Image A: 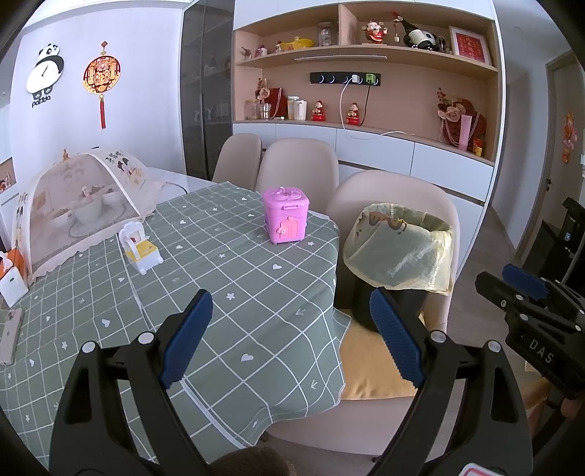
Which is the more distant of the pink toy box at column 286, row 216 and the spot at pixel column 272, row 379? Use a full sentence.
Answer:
Comparing how far the pink toy box at column 286, row 216 and the spot at pixel column 272, row 379 are from the camera, the farther is the pink toy box at column 286, row 216.
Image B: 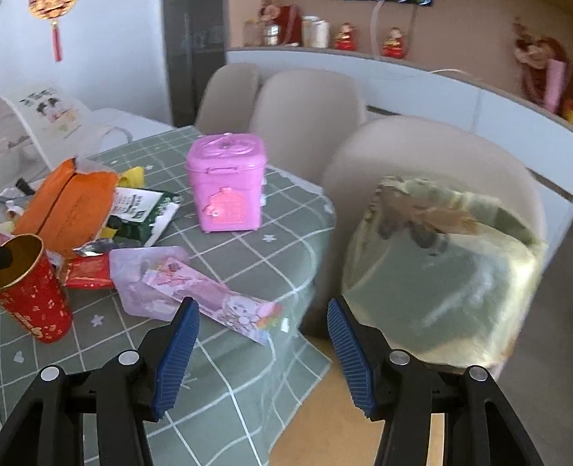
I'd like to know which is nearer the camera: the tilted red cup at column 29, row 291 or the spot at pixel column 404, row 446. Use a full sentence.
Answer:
Between the tilted red cup at column 29, row 291 and the spot at pixel column 404, row 446, the one more in the foreground is the spot at pixel column 404, row 446.
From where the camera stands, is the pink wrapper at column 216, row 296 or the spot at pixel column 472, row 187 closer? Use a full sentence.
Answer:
Between the pink wrapper at column 216, row 296 and the spot at pixel column 472, row 187, the one closer to the camera is the pink wrapper at column 216, row 296.
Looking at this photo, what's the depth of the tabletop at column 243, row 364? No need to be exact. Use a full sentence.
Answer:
The range from the camera to the tabletop at column 243, row 364 is 20 centimeters.
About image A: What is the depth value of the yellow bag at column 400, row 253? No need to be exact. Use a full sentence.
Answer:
Relative to the camera, the yellow bag at column 400, row 253 sits at a depth of 37 centimeters.
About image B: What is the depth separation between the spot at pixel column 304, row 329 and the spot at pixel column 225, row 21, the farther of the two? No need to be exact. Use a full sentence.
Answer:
The spot at pixel column 225, row 21 is more remote from the camera than the spot at pixel column 304, row 329 by 76 centimeters.
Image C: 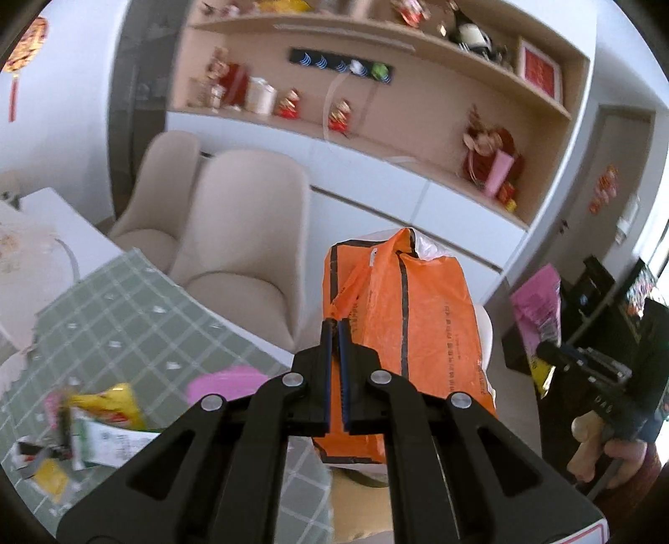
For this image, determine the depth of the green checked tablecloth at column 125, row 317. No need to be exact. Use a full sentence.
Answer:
Looking through the camera, the green checked tablecloth at column 125, row 317 is about 31 centimeters away.
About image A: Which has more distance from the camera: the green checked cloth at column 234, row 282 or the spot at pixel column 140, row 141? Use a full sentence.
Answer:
As for the spot at pixel column 140, row 141 and the green checked cloth at column 234, row 282, the farther away is the spot at pixel column 140, row 141.
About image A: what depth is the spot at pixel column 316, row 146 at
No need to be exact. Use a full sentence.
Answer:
The depth of the spot at pixel column 316, row 146 is 105 centimeters.
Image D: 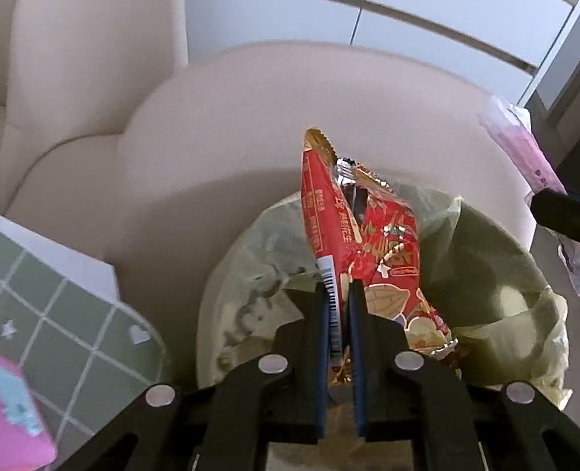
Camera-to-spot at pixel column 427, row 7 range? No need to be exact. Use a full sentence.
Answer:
In camera coordinates, the spot at pixel column 427, row 7 has a depth of 57 centimeters.
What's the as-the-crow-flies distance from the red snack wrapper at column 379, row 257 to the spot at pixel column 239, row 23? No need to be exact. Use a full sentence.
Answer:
Going straight from the red snack wrapper at column 379, row 257 to the spot at pixel column 239, row 23 covers 75 centimeters.
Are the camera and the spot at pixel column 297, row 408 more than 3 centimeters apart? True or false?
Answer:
true
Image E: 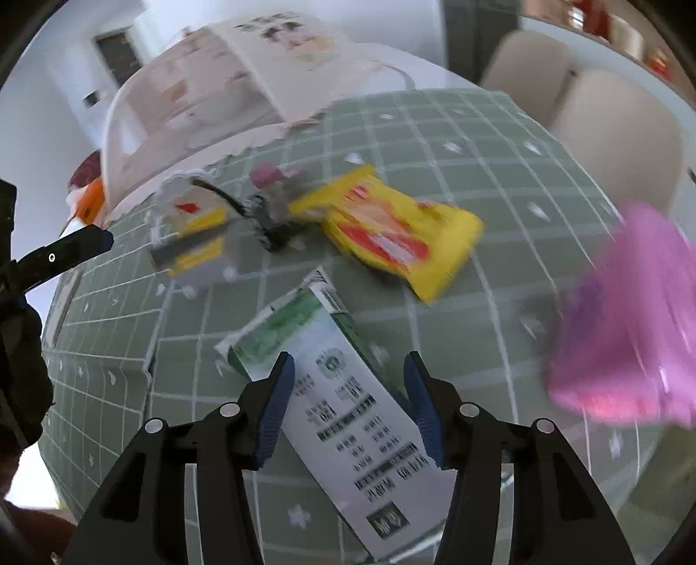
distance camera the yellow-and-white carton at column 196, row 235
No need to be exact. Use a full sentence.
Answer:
Seen from the camera, the yellow-and-white carton at column 196, row 235 lies at a depth of 18 centimeters.
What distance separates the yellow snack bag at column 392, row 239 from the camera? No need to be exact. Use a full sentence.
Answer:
In this image, the depth of the yellow snack bag at column 392, row 239 is roughly 16 centimeters.
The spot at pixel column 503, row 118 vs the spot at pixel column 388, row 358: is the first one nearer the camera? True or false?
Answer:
false
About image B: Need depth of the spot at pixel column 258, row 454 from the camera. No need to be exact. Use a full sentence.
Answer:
The z-distance from the camera to the spot at pixel column 258, row 454 is 19 centimeters.
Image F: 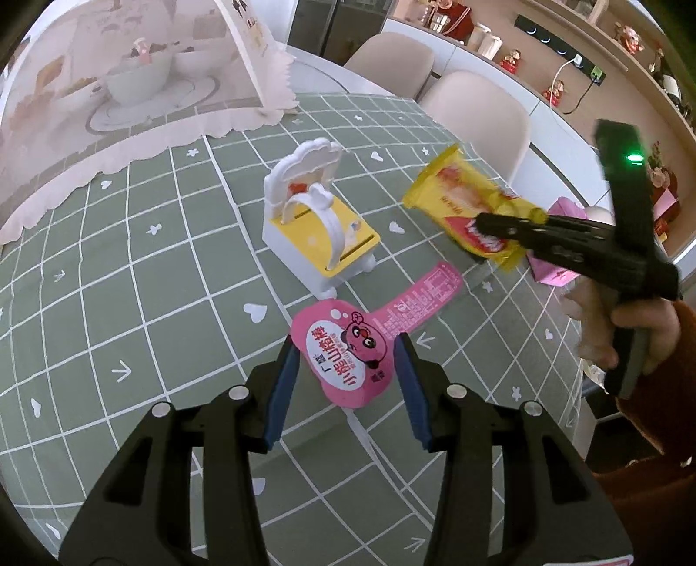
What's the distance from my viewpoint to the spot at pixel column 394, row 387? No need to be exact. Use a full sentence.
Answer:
The z-distance from the camera to the spot at pixel column 394, row 387 is 16 centimeters.
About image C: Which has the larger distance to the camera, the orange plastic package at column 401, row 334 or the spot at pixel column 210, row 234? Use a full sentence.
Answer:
When the orange plastic package at column 401, row 334 and the spot at pixel column 210, row 234 are compared by camera distance, the farther is the spot at pixel column 210, row 234.
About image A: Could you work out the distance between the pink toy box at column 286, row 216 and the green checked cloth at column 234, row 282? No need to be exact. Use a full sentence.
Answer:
The Euclidean distance from the pink toy box at column 286, row 216 to the green checked cloth at column 234, row 282 measures 15 centimeters.
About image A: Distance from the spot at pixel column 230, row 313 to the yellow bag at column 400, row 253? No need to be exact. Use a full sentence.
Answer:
The yellow bag at column 400, row 253 and the spot at pixel column 230, row 313 are 31 centimeters apart.
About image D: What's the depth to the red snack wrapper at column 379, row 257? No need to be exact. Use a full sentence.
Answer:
Relative to the camera, the red snack wrapper at column 379, row 257 sits at a depth of 13 centimeters.
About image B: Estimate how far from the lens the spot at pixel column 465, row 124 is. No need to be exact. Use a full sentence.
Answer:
The estimated depth of the spot at pixel column 465, row 124 from the camera is 72 centimeters.
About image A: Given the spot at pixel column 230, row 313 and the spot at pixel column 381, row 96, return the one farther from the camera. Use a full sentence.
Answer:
Comparing how far the spot at pixel column 230, row 313 and the spot at pixel column 381, row 96 are from the camera, the farther is the spot at pixel column 381, row 96.
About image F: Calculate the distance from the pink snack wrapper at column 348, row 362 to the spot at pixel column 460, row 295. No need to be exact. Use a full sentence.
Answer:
The estimated distance from the spot at pixel column 460, row 295 to the pink snack wrapper at column 348, row 362 is 15 centimeters.
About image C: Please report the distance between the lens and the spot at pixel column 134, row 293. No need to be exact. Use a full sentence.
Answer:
The spot at pixel column 134, row 293 is at a depth of 35 centimeters.
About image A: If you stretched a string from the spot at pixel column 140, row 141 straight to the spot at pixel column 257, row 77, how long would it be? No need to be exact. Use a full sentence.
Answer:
The distance from the spot at pixel column 140, row 141 to the spot at pixel column 257, row 77 is 124 centimeters.
